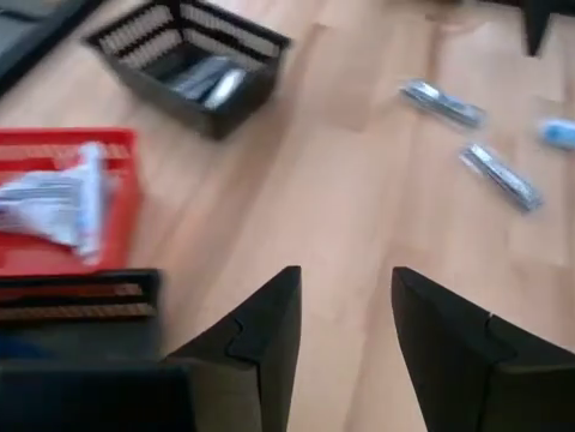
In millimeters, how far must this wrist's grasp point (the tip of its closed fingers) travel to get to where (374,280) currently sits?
177

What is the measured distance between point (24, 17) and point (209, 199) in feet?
7.33

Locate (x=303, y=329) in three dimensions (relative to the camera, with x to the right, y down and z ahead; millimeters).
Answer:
(11, 76, 261)

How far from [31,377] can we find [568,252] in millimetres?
346

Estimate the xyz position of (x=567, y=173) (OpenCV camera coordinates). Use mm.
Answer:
(247, -38, 324)

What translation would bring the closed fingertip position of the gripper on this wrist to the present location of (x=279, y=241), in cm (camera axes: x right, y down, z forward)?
(-2.3, 0.0, 18.9)

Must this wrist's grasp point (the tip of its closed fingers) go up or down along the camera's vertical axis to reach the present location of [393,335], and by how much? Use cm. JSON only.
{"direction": "down", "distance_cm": 6.0}

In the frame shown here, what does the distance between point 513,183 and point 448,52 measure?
18.2 centimetres

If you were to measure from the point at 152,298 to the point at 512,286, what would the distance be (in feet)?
0.81

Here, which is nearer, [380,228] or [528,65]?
[380,228]

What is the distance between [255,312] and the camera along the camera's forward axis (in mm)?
78

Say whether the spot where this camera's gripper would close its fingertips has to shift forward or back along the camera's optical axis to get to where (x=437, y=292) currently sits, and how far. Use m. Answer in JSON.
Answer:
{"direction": "back", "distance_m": 0.024}

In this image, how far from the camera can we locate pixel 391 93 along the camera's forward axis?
383mm

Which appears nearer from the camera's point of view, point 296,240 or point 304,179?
point 296,240

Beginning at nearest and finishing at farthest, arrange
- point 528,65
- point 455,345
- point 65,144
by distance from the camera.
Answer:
point 455,345 < point 65,144 < point 528,65

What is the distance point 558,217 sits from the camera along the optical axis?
0.30 m

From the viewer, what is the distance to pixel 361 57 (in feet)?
1.36

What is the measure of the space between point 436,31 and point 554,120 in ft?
0.55

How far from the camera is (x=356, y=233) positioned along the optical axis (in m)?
0.30

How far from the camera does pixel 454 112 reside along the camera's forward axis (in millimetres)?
360

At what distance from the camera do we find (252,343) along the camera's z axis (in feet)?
0.21

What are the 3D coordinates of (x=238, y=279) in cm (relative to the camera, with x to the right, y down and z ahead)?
(-3.4, 4.5, 28.2)

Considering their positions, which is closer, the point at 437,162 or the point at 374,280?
the point at 374,280

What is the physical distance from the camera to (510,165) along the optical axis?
0.33 meters

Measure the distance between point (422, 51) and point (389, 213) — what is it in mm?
220

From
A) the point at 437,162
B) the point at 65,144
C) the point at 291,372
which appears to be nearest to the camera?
the point at 291,372

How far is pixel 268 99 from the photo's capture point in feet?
1.25
